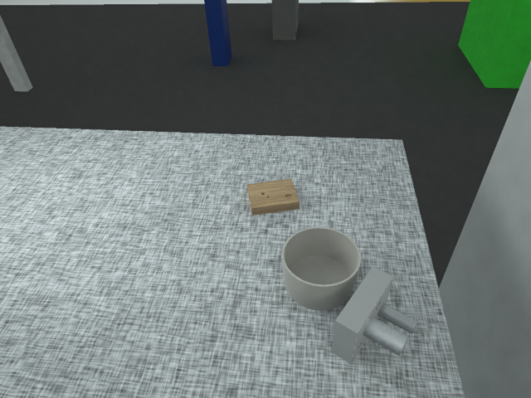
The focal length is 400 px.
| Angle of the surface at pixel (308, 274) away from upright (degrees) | 90 degrees |
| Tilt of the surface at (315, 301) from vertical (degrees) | 5 degrees |
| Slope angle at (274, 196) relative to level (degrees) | 0 degrees |
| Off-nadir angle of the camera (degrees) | 49 degrees |
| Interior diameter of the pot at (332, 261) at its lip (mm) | 113 mm |
